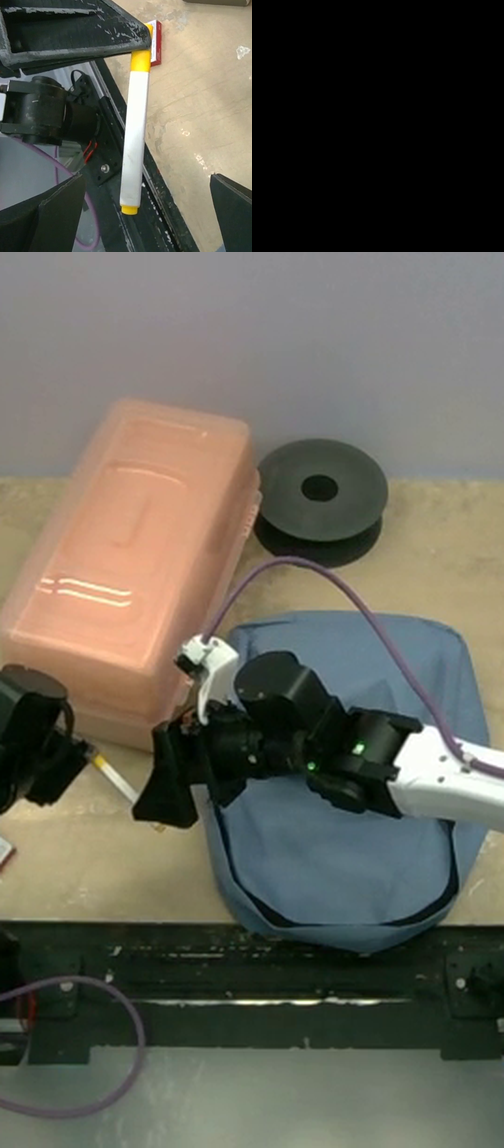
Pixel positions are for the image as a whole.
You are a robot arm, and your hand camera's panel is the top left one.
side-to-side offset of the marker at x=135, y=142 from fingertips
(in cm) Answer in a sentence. Measured sideways from the fingers, the position of the marker at x=135, y=142 is 0.8 cm to the left.
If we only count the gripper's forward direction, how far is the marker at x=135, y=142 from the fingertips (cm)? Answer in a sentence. The fingertips would come level with the marker at x=135, y=142 after a forward move of 2.1 cm.
